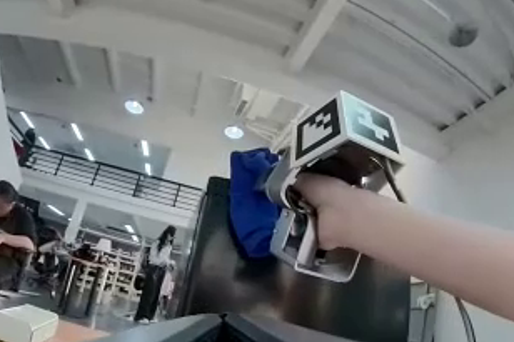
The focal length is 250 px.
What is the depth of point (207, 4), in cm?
159.0
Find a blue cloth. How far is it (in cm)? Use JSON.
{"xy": [254, 216], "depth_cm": 32.2}
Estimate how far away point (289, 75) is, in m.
1.875
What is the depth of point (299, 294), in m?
0.340
